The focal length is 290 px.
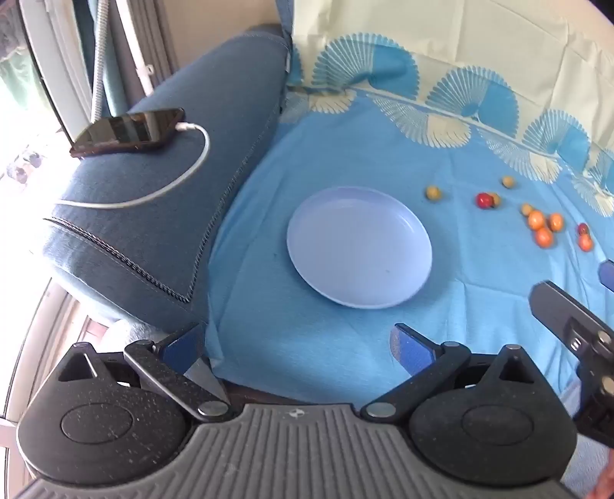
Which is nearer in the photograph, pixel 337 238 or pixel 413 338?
pixel 413 338

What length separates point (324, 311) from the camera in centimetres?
34.0

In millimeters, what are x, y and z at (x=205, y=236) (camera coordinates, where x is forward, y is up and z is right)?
(354, 26, -120)

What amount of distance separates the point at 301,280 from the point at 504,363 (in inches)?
11.67

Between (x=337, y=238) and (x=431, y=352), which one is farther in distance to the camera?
(x=337, y=238)

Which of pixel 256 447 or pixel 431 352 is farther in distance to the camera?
pixel 431 352

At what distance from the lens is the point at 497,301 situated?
33.9cm

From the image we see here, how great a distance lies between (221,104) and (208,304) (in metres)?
0.29

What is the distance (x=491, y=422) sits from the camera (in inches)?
1.84

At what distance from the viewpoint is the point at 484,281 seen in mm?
359

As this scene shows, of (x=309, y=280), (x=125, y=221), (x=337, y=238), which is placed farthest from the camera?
(x=337, y=238)

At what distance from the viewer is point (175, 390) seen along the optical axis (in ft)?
0.22

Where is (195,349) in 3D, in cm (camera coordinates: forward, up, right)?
(12.5, -4.4, -4.9)

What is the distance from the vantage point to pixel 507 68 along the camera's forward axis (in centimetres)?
44.1

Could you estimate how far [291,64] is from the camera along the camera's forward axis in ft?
1.83

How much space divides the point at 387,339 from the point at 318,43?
612 mm

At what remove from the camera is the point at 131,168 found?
0.846ft

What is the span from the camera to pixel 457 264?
0.38 meters

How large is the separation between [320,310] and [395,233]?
6.26 inches

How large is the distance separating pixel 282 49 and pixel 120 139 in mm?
471

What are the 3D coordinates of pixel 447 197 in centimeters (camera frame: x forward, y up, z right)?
(45.0, 10.4, 26.2)

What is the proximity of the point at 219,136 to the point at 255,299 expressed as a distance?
0.22 m

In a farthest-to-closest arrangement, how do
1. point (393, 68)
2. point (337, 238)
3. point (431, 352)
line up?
1. point (393, 68)
2. point (337, 238)
3. point (431, 352)
